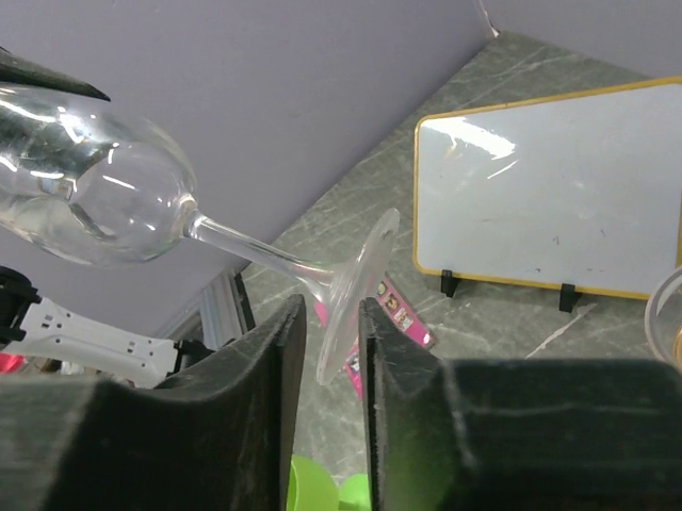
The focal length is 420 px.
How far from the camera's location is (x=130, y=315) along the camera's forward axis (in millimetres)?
903

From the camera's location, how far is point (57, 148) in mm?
162

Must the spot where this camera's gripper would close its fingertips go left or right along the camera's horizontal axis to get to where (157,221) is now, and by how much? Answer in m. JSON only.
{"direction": "left", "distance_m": 0.077}

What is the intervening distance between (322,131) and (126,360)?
0.516 meters

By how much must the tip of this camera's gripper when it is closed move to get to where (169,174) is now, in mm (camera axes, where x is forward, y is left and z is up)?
(25, 72, 50)

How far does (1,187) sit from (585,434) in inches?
8.22

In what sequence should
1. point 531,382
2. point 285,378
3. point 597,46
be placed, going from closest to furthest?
1. point 531,382
2. point 285,378
3. point 597,46

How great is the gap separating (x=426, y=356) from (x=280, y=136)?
747 millimetres

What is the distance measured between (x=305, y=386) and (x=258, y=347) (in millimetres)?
576

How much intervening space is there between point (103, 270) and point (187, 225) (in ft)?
2.498

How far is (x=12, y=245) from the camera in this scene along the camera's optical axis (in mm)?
723

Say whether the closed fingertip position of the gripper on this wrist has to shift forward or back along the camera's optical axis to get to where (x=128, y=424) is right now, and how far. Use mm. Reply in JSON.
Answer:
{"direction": "back", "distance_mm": 110}

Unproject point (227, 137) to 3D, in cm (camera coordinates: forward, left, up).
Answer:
(74.8, 21.7, 20.5)

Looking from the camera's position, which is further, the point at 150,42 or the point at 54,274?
the point at 54,274

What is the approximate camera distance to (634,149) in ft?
1.333

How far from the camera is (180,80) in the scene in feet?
2.187

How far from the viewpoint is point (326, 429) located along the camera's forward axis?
22.77 inches

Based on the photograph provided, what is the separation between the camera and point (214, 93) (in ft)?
2.283

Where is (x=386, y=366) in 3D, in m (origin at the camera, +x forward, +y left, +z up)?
(0.082, -0.007, -0.022)

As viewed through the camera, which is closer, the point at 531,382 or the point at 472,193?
the point at 531,382

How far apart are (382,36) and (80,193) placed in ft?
2.309

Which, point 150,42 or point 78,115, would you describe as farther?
point 150,42

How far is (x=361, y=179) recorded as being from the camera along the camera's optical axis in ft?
2.630

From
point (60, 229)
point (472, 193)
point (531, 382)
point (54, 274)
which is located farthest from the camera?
point (54, 274)

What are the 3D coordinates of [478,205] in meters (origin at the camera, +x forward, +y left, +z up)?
(0.517, -0.161, 0.058)

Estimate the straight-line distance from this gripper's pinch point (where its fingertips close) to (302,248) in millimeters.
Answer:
665

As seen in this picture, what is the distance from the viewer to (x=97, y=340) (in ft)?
1.793
